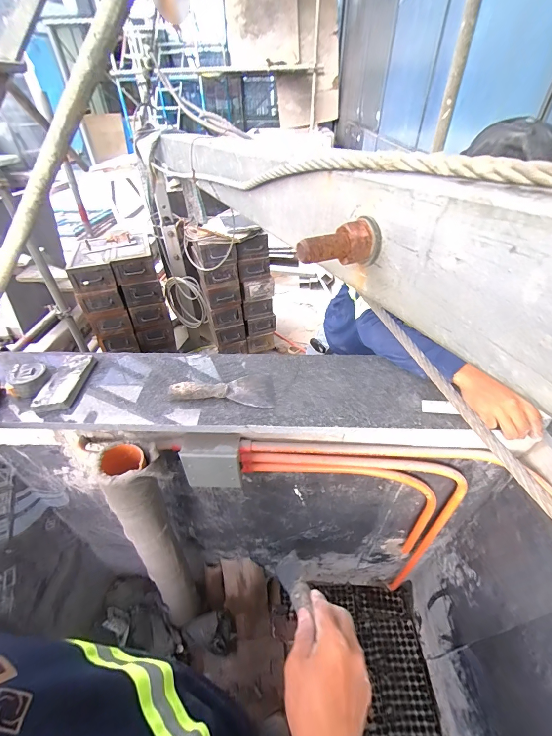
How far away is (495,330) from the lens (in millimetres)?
143

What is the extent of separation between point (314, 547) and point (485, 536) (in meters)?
0.508

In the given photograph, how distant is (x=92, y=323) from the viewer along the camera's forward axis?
1868 millimetres

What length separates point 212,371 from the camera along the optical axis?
66.8 centimetres

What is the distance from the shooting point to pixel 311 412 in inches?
22.59

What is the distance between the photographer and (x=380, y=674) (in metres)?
1.110

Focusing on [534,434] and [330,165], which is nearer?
[330,165]

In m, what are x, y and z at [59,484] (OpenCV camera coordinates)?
(-0.578, 0.311, 0.828)

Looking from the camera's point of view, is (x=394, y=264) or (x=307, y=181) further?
(x=307, y=181)

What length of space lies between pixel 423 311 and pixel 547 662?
2.768 feet

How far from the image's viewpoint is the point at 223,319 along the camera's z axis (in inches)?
85.27

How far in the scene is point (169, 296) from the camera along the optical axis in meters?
1.954

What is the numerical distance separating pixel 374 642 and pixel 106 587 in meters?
1.053

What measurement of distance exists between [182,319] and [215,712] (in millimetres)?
1993

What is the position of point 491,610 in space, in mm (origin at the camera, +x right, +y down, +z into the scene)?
(530, 596, 761)

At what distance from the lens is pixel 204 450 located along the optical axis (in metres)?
0.619

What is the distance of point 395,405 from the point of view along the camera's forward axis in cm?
58.3

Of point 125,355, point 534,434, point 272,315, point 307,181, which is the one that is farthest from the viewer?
point 272,315

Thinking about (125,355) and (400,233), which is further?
(125,355)

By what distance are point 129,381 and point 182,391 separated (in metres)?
0.149

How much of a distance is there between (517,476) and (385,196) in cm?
18.3

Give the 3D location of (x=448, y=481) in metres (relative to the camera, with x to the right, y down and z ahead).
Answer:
(0.408, 0.269, 0.732)

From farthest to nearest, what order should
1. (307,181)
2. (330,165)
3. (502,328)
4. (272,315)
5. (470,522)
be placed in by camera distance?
(272,315) > (470,522) > (307,181) > (330,165) > (502,328)
